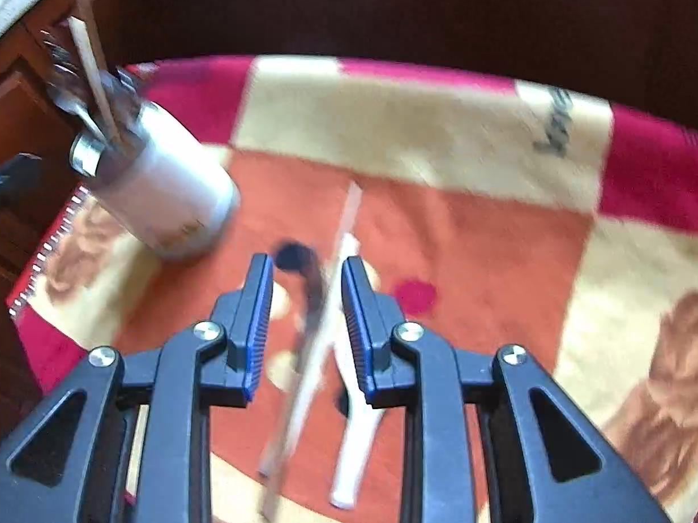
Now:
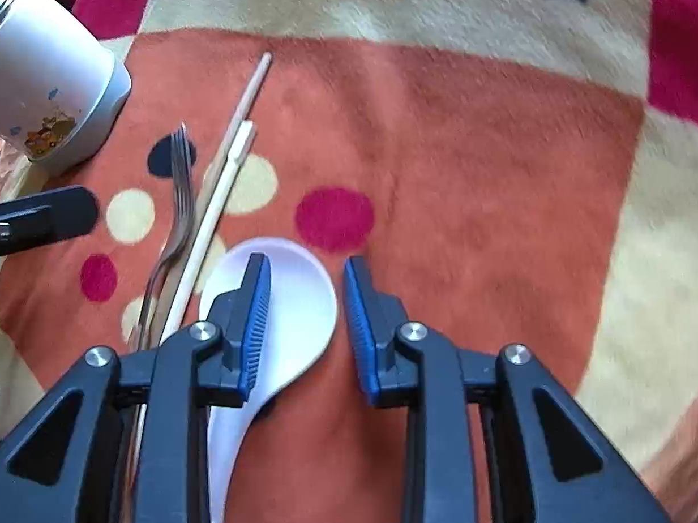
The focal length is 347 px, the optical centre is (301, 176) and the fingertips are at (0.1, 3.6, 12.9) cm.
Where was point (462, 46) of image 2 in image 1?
[483, 188]
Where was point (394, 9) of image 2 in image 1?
[442, 162]
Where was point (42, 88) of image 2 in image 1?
[180, 200]
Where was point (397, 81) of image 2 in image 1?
[445, 212]
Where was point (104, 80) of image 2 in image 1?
[227, 195]
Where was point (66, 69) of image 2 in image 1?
[198, 186]
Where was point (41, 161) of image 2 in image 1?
[164, 252]
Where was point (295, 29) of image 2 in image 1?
[377, 170]
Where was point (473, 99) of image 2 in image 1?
[489, 222]
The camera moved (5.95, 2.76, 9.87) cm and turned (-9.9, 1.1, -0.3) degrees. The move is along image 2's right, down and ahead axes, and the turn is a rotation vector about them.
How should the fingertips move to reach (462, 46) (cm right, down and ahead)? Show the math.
In image 1: (483, 188)
Lens distortion: too large to triangulate
Estimated depth ≈ 13.6 cm
Right of the camera ≈ 7.2 cm
Down from the camera ≈ -5.8 cm
Offset = (right, down, depth) - fingertips = (7.2, -5.8, 13.6) - (0.1, 3.6, 12.9) = (7.1, -9.4, 0.7) cm
Would the fingertips close on that exact spot? no
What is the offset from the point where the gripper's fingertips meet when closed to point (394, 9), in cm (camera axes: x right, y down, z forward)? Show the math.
In image 1: (442, 162)
Lens distortion: too large to triangulate
Estimated depth ≈ 15.2 cm
Right of the camera ≈ 4.6 cm
Down from the camera ≈ -8.2 cm
Offset = (right, down, depth) - fingertips = (4.6, -8.2, 15.2) - (0.1, 3.6, 12.9) = (4.5, -11.8, 2.3) cm
Would the fingertips close on that exact spot? no
